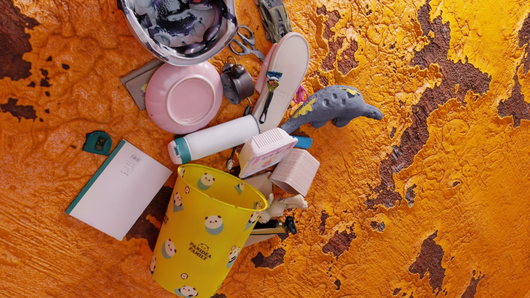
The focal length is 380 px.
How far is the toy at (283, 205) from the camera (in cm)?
105.3
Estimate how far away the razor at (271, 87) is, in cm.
96.0
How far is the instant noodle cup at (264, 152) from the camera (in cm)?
97.8
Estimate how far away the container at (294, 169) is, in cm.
107.0
